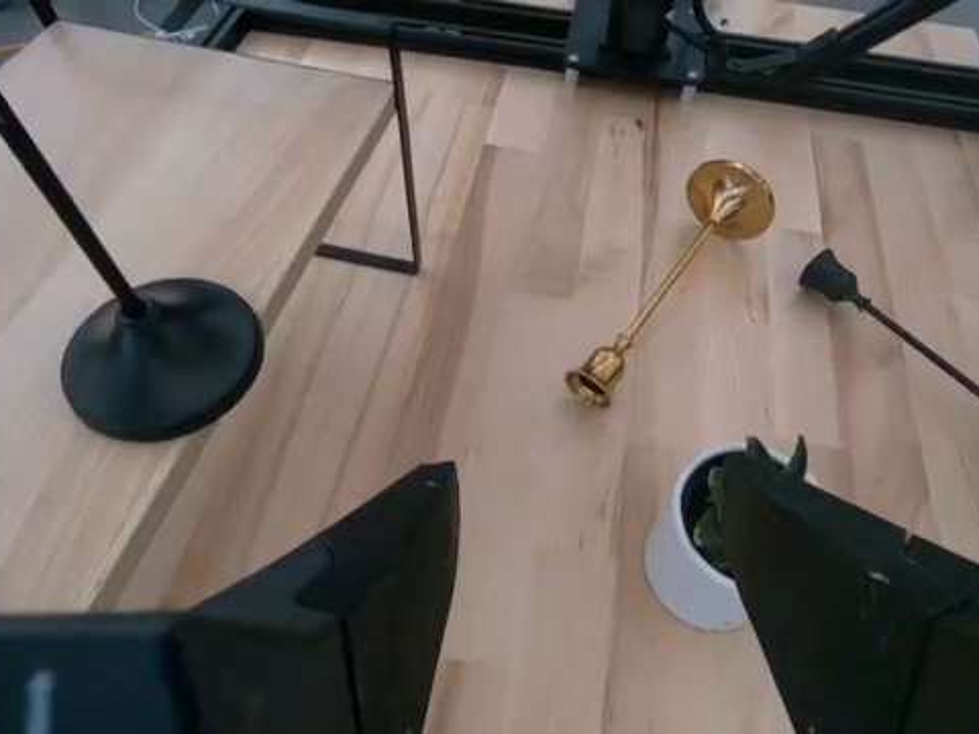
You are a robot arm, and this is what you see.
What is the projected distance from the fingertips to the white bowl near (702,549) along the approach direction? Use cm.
About 15.9 cm.
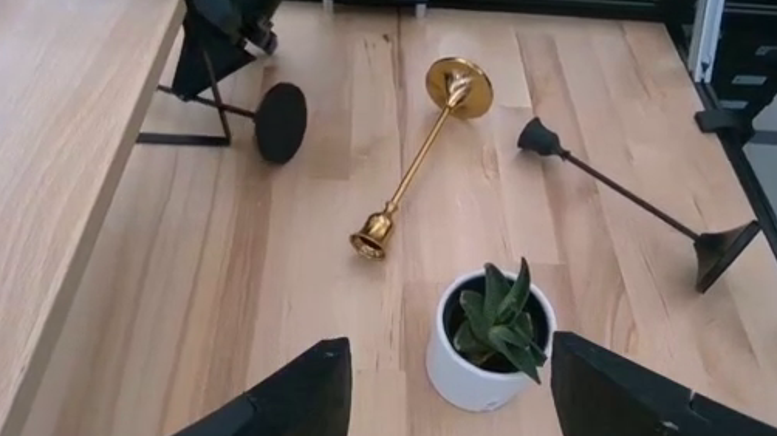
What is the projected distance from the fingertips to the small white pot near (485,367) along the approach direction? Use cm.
About 17.4 cm.
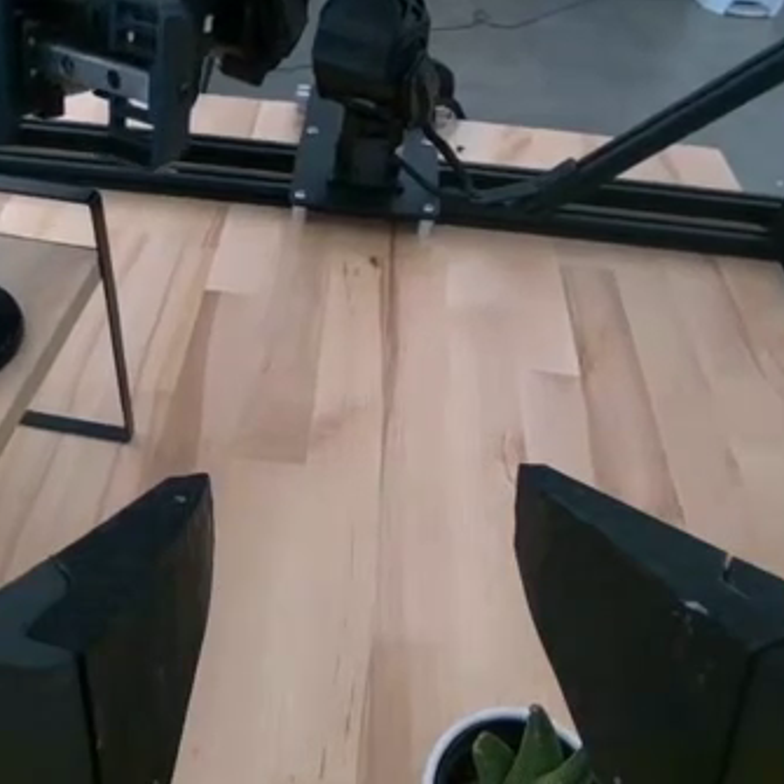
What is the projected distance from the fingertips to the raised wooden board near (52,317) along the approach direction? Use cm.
About 22.6 cm.
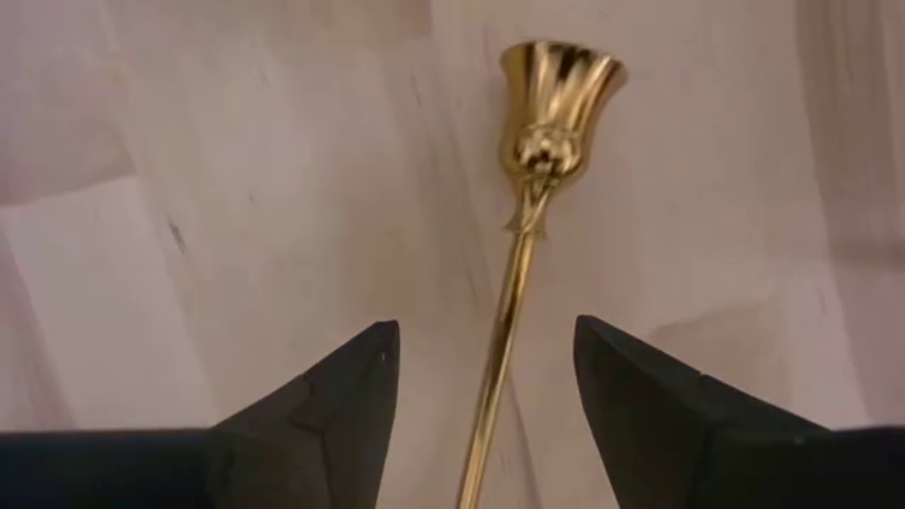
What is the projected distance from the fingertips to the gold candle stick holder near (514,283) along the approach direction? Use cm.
About 2.9 cm.
